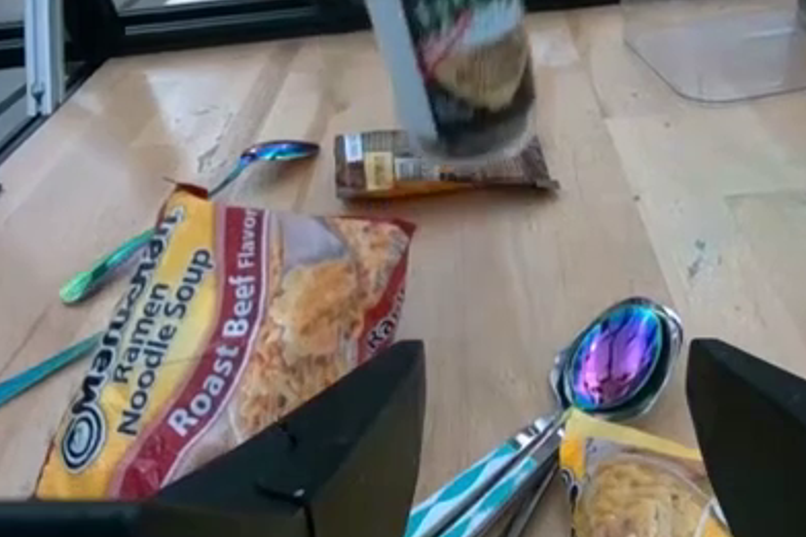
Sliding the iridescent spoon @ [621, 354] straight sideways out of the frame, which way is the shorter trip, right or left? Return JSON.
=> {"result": "right"}
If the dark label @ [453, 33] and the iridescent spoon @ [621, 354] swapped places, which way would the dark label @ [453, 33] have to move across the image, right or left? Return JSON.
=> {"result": "right"}
